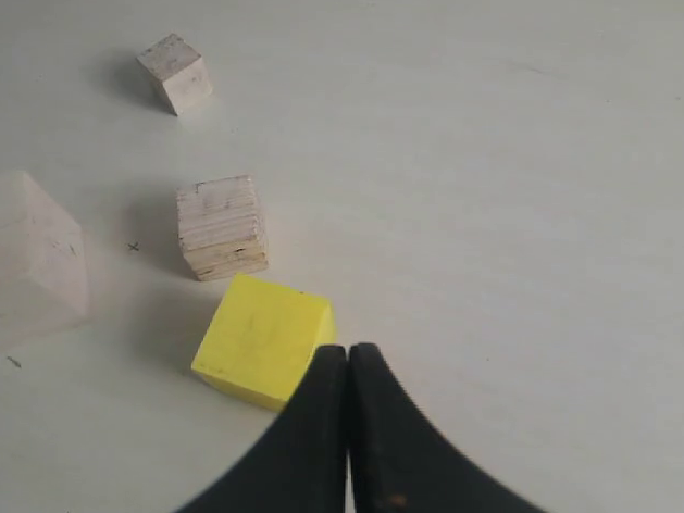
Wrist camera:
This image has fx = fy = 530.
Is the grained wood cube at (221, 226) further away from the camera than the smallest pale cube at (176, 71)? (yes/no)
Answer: no
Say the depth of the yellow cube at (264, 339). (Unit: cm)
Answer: The yellow cube at (264, 339) lies at roughly 29.7 centimetres from the camera.
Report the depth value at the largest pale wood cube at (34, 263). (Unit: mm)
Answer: The z-distance from the camera to the largest pale wood cube at (34, 263) is 310 millimetres.
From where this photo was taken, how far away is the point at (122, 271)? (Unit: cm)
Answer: The depth of the point at (122, 271) is 38.7 centimetres.
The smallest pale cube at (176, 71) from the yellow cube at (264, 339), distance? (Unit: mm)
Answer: The distance from the smallest pale cube at (176, 71) to the yellow cube at (264, 339) is 237 millimetres.
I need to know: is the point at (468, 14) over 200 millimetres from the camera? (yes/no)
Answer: yes
